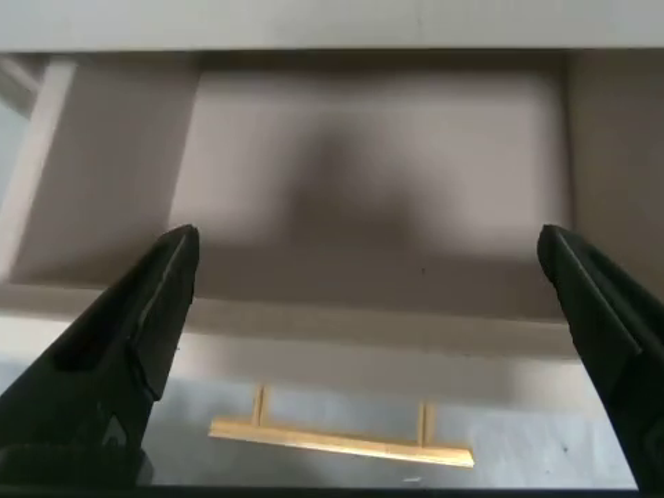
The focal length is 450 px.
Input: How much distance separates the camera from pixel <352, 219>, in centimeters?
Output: 37.2 cm.
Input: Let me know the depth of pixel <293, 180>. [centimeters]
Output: 38.8 cm.
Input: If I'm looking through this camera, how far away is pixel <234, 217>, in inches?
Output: 15.3 in.
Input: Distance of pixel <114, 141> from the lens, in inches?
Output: 12.7 in.
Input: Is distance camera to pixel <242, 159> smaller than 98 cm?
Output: Yes.
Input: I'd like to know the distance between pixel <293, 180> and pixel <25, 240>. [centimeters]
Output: 20.0 cm.
